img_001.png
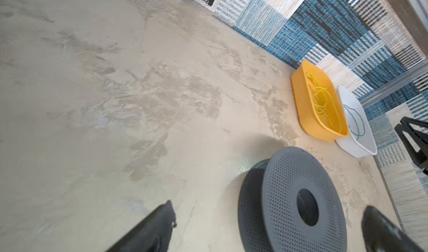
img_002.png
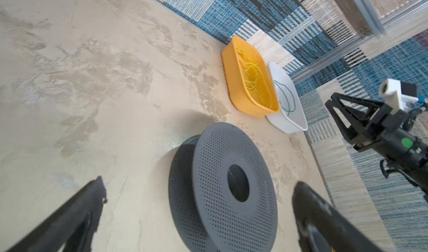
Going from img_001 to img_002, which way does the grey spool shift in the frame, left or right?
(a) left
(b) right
a
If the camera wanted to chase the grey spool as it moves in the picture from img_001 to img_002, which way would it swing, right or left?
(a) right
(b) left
b
